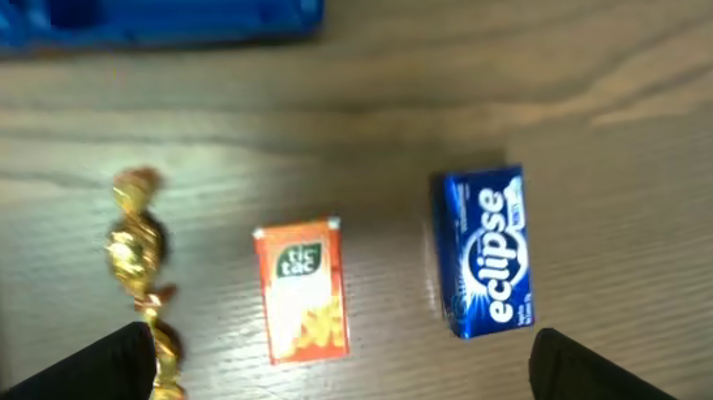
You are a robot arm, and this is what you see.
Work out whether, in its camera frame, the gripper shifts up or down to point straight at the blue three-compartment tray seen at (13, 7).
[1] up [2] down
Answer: 1
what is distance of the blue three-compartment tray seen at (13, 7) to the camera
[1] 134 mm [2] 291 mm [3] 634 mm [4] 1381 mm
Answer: 1
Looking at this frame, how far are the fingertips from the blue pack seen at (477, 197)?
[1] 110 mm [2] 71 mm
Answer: 1
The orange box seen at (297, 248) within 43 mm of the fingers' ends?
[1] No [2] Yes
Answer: 1
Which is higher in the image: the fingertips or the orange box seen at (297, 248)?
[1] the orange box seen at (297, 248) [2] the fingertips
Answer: 1
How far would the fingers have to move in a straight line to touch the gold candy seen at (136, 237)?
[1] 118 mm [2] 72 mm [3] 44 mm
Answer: 1
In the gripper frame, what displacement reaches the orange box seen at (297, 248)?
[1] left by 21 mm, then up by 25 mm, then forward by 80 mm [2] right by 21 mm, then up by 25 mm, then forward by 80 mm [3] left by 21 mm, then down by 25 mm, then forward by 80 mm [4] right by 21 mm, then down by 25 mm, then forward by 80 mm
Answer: 3
